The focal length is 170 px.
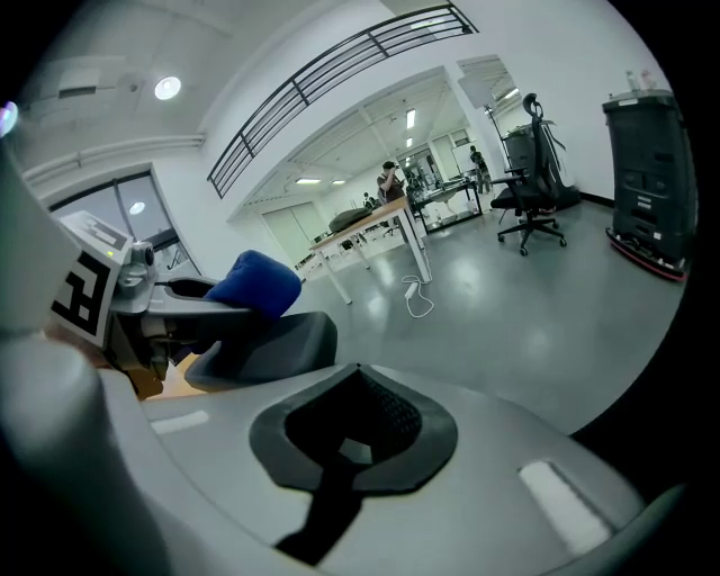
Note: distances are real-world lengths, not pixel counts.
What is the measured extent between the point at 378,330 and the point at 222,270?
387.0 centimetres

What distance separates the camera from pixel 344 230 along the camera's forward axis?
156.2 centimetres

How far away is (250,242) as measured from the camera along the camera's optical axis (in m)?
4.088

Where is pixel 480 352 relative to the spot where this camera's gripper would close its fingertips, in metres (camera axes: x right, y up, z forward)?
(0.646, -0.325, 0.645)

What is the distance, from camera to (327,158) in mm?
3706

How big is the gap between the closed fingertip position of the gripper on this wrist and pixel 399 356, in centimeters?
104.5

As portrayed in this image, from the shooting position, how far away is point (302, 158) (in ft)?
9.879

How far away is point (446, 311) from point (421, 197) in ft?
7.152

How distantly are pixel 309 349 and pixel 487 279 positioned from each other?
57.80 inches

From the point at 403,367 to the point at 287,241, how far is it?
5.617 meters

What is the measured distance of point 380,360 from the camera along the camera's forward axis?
1.067m

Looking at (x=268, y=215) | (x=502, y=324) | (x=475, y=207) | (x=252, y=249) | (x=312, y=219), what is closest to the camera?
(x=502, y=324)

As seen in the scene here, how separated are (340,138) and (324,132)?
0.695m

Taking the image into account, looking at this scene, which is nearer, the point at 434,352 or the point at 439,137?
the point at 434,352

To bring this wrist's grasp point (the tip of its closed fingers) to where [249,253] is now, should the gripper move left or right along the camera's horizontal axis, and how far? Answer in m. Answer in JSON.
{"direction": "left", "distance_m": 0.104}

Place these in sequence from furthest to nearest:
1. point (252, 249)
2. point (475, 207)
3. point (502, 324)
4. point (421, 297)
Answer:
1. point (252, 249)
2. point (475, 207)
3. point (421, 297)
4. point (502, 324)

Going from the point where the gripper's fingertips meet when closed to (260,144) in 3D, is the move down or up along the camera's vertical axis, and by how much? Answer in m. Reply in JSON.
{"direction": "up", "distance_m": 2.791}

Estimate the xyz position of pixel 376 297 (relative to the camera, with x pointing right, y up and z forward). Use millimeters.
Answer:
(169, -171, 1793)

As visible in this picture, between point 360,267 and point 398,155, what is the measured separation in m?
5.187

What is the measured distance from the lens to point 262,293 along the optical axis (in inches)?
6.12

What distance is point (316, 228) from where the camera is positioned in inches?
270.30

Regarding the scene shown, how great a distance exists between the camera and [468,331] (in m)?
0.904

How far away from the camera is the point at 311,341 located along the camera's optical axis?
0.407 feet

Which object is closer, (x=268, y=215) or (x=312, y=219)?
(x=268, y=215)

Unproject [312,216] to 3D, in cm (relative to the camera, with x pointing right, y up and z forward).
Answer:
(-205.0, 276.7, 682.3)

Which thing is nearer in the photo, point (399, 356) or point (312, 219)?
point (399, 356)

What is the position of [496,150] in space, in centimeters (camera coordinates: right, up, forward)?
(192.2, 185.5, 164.1)
